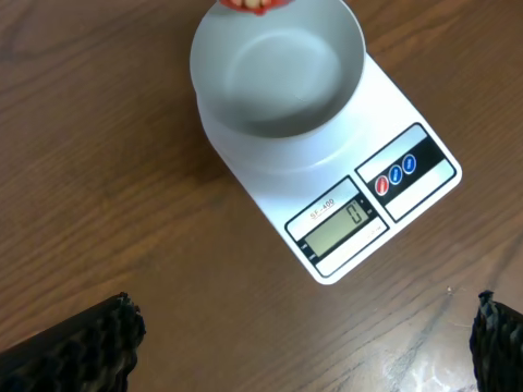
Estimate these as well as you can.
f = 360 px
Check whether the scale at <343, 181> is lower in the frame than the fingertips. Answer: no
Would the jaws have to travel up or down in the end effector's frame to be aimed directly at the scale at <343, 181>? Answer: down
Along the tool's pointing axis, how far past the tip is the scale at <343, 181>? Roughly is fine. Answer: 192mm
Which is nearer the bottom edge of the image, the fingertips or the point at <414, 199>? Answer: the fingertips
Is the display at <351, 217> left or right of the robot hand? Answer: right
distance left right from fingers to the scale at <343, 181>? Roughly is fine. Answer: 28mm right
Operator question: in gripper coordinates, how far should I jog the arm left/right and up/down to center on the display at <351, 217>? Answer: 34mm right; 68mm down
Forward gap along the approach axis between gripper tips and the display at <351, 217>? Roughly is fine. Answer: 178mm
